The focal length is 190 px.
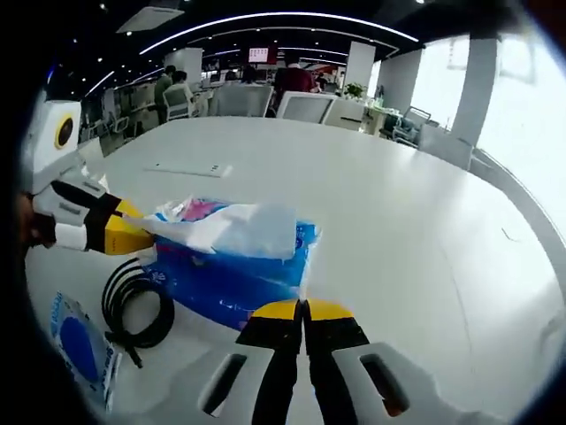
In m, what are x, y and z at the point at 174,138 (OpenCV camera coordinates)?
(-0.498, -0.308, 0.577)

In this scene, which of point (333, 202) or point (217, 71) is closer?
point (333, 202)

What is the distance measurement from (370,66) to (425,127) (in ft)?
15.92

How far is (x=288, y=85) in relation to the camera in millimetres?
2099

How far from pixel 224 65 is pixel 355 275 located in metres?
4.28

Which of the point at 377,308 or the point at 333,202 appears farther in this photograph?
the point at 333,202

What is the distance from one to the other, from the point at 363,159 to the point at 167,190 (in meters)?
0.54

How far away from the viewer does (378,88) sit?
13.586 feet

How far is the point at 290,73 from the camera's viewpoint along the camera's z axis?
2041mm

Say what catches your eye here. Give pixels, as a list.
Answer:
- coiled black cable (133,310)

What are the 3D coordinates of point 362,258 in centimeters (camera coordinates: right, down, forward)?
(9.0, 6.2, 25.5)

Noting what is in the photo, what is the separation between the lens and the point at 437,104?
2.17 m

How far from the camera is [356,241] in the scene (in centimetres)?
28.2

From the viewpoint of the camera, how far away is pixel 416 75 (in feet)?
8.60

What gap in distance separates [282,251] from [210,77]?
4.37m

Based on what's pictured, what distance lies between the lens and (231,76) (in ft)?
9.20

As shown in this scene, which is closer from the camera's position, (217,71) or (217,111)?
(217,111)

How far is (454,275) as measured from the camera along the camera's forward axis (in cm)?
24.0
